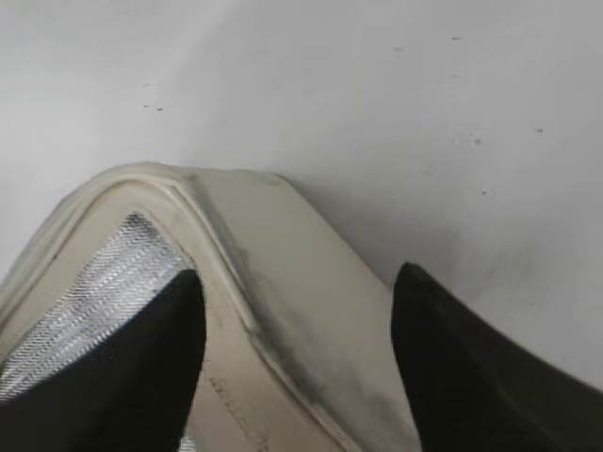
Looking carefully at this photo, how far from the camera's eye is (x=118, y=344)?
83mm

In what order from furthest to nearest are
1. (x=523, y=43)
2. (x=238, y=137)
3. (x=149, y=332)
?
(x=238, y=137) → (x=523, y=43) → (x=149, y=332)

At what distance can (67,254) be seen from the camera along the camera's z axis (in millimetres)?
164

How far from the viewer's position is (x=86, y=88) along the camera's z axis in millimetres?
318

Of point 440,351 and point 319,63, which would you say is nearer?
point 440,351

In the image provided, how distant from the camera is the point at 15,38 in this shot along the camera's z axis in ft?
1.071

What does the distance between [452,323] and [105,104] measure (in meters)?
0.293

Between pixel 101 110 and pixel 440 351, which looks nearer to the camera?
pixel 440 351

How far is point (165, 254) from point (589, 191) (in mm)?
200

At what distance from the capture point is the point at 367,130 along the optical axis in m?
0.258

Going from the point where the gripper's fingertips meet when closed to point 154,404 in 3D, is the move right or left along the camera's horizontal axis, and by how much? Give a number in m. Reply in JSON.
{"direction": "left", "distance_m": 0.026}

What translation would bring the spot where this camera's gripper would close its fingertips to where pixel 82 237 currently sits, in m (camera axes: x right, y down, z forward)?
(-0.076, -0.015, 0.041)

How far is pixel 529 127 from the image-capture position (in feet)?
0.758

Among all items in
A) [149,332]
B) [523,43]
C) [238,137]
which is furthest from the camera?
[238,137]

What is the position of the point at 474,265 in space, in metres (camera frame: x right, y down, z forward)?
(0.089, 0.029, 0.243)

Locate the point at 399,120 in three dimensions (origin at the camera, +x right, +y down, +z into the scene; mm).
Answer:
(52, -48, 251)

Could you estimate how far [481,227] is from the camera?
24.1cm

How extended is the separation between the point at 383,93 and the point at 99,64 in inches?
7.63

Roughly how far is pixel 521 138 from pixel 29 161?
32.1 centimetres

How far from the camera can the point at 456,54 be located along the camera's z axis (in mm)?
239

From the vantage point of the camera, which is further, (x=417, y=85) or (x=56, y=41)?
(x=56, y=41)

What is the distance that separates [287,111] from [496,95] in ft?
0.372

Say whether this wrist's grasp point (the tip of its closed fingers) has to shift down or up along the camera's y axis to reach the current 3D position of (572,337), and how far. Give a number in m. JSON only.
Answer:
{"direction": "down", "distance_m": 0.039}

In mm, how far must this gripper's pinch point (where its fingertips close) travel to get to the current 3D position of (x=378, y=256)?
143

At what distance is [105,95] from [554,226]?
0.284 m

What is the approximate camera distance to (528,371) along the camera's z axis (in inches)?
2.89

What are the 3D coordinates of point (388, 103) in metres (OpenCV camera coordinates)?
(0.046, -0.058, 0.252)
